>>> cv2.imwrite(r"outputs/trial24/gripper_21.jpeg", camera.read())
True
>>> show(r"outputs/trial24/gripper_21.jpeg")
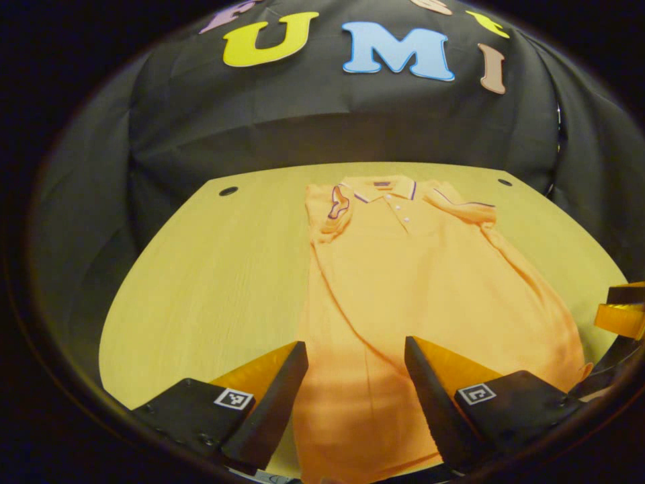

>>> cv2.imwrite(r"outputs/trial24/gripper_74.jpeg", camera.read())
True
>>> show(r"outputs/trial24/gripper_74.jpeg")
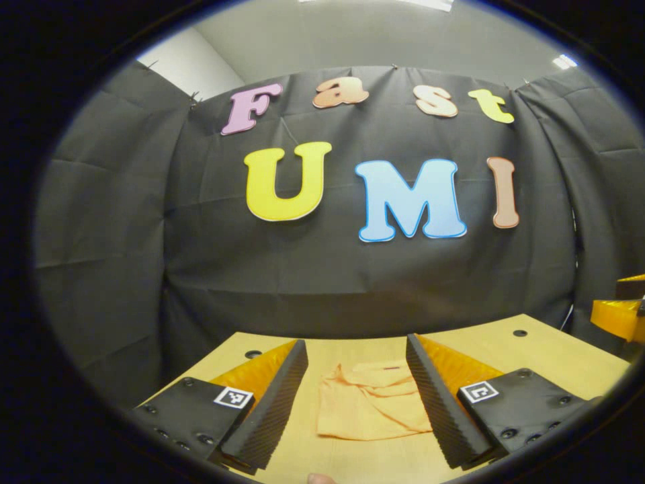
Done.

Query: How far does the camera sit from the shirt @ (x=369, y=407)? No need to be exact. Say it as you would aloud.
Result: thirty-one centimetres
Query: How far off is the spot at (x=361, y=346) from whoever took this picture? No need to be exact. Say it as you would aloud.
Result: sixty-one centimetres
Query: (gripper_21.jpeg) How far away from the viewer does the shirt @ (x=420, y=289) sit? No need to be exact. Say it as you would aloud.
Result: twenty-four centimetres
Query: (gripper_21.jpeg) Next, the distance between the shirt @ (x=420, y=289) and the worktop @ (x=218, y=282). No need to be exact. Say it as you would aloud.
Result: twenty-eight centimetres
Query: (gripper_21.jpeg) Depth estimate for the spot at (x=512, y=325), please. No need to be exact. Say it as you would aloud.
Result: sixteen centimetres
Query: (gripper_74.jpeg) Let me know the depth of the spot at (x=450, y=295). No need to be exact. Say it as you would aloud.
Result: sixty-five centimetres
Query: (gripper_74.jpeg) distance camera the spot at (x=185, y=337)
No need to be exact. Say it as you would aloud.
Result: eighty-four centimetres
